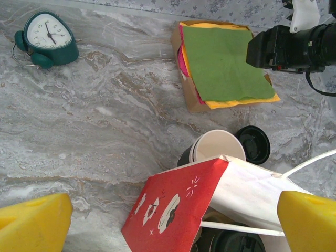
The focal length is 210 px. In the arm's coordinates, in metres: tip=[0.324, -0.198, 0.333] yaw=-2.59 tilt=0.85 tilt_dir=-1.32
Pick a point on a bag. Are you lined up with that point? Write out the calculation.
Bag: pixel (173, 202)
Where the gripper would land if it went straight down: (118, 201)
Error right in the picture ≈ 0.039 m
Error up in the picture ≈ 0.001 m
Picture right, in the arm's axes = (cos(yaw), sin(yaw)) = (cos(-2.59), sin(-2.59)) = (-0.852, -0.524)
Picture up, in the arm's axes = (-sin(yaw), cos(yaw)) = (0.524, -0.852)
Move = error right × picture right + error up × picture up = 0.039 × (-0.852, -0.524) + 0.001 × (0.524, -0.852) = (-0.033, -0.021) m
New position = tip + move = (0.324, -0.198) + (-0.033, -0.021) = (0.291, -0.219) m
Length of the move = √((-0.033)² + (-0.021)²) = 0.039 m
Lined up (within 0.02 m)? 0.039 ≥ 0.02, so no
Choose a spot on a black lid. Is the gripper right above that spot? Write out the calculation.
Black lid: pixel (253, 144)
Where the gripper would land if it went straight down: (118, 201)
Error right in the picture ≈ 0.298 m
Error up in the picture ≈ 0.128 m
Picture right, in the arm's axes = (cos(yaw), sin(yaw)) = (cos(-2.59), sin(-2.59)) = (-0.852, -0.524)
Picture up, in the arm's axes = (-sin(yaw), cos(yaw)) = (0.524, -0.852)
Move = error right × picture right + error up × picture up = 0.298 × (-0.852, -0.524) + 0.128 × (0.524, -0.852) = (-0.187, -0.265) m
New position = tip + move = (0.324, -0.198) + (-0.187, -0.265) = (0.137, -0.463) m
Length of the move = √((-0.187)² + (-0.265)²) = 0.324 m
Lined up (within 0.02 m)? 0.324 ≥ 0.02, so no
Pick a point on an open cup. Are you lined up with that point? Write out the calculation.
Open cup: pixel (218, 147)
Where the gripper would land if it went straight down: (118, 201)
Error right in the picture ≈ 0.141 m
Error up in the picture ≈ 0.085 m
Picture right, in the arm's axes = (cos(yaw), sin(yaw)) = (cos(-2.59), sin(-2.59)) = (-0.852, -0.524)
Picture up, in the arm's axes = (-sin(yaw), cos(yaw)) = (0.524, -0.852)
Move = error right × picture right + error up × picture up = 0.141 × (-0.852, -0.524) + 0.085 × (0.524, -0.852) = (-0.076, -0.146) m
New position = tip + move = (0.324, -0.198) + (-0.076, -0.146) = (0.248, -0.344) m
Length of the move = √((-0.076)² + (-0.146)²) = 0.165 m
Lined up (within 0.02 m)? 0.165 ≥ 0.02, so no
